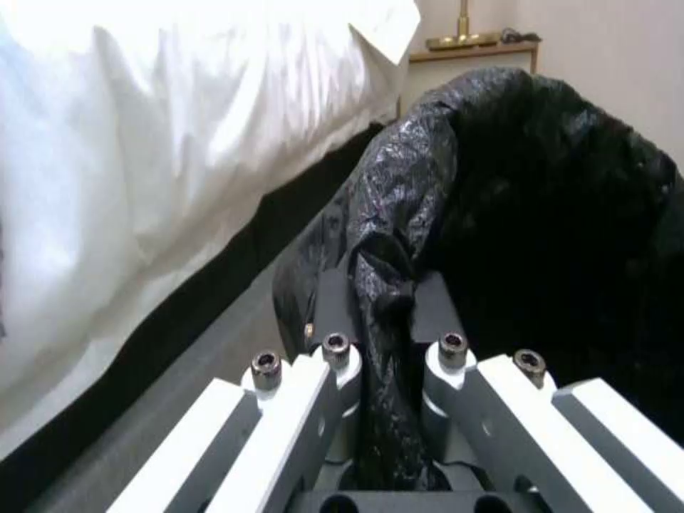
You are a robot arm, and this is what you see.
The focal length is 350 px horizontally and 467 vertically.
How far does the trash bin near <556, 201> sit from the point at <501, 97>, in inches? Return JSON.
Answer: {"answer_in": 2.3}
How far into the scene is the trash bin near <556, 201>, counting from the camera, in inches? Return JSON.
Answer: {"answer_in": 6.9}
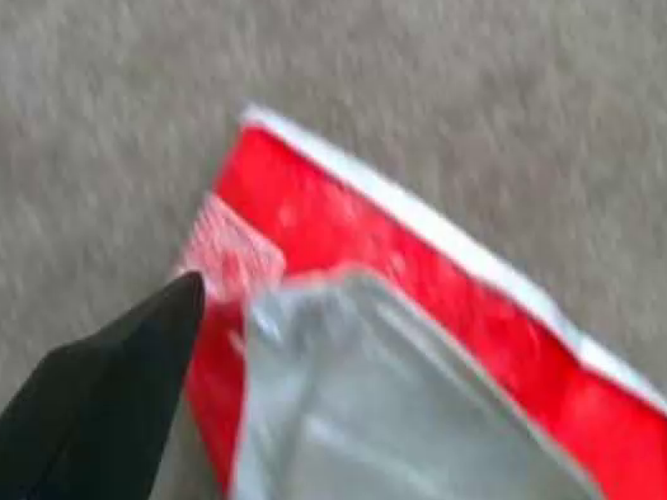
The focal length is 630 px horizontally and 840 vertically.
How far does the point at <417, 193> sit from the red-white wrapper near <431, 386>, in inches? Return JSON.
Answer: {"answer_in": 3.0}
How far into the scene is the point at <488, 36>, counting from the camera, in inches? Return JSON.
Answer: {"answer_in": 9.6}
